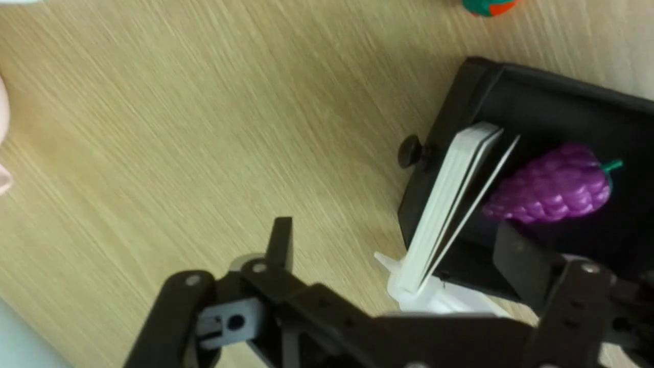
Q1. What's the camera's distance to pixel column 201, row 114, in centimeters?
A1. 29.3 cm

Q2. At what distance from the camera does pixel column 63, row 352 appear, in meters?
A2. 0.419 m

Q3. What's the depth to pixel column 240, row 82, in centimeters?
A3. 28.0 cm

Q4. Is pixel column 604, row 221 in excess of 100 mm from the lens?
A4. Yep

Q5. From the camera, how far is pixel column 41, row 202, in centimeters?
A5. 34.2 cm

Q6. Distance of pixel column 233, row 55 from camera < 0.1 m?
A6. Nope

